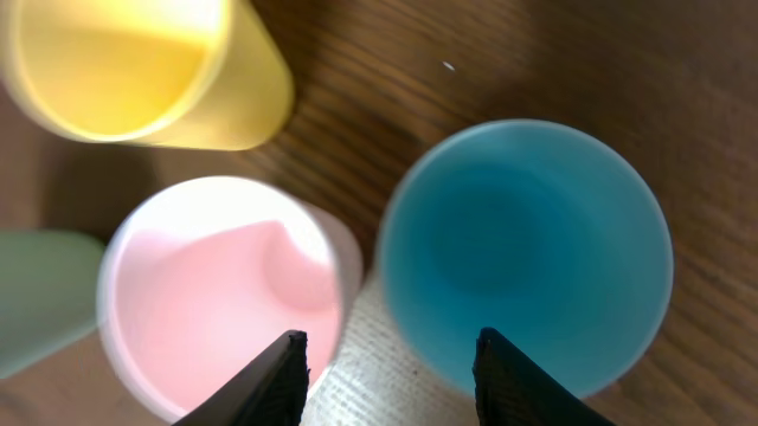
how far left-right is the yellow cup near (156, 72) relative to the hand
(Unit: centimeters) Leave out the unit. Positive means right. -10
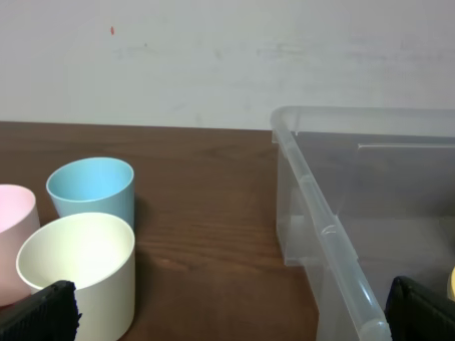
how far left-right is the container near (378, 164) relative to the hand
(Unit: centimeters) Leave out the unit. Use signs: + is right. +17
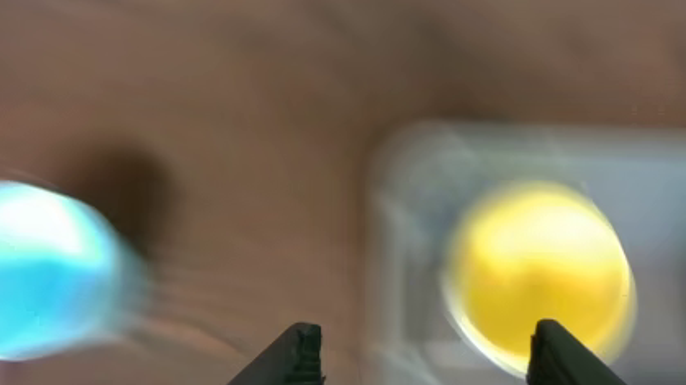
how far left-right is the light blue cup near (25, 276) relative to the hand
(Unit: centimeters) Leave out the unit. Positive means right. -18
